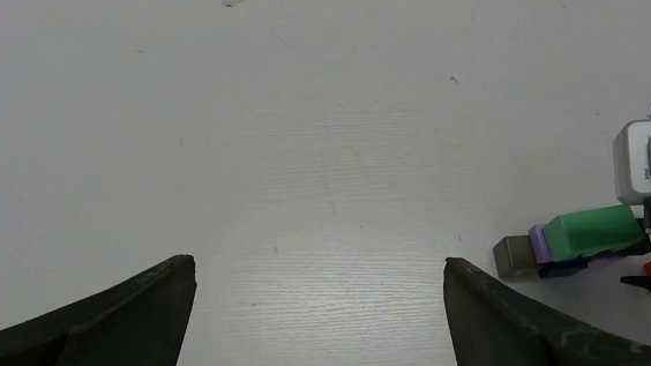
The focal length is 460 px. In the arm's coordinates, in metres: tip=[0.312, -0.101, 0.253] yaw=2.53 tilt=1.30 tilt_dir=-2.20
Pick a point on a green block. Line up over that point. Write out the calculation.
Green block: at (586, 233)
Spot straight below the gripper: (310, 355)
Gap right in the image ≈ 0.205 m
Gap up in the image ≈ 0.079 m
Image right, in the arm's axes = (cos(yaw), sin(yaw)) = (cos(2.53), sin(2.53)) = (-0.819, 0.574)
Image up, in the arm's axes = (-sin(yaw), cos(yaw)) = (-0.574, -0.819)
Move = gap right × image right + gap up × image up = 0.205 × (-0.819, 0.574) + 0.079 × (-0.574, -0.819) = (-0.213, 0.053) m
Goal = tip + move = (0.312, -0.101) + (-0.213, 0.053) = (0.099, -0.048) m
Distance to move = √((-0.213)² + 0.053²) = 0.219 m
Lined up before moving (within 0.02 m)? 0.219 ≥ 0.02, so no
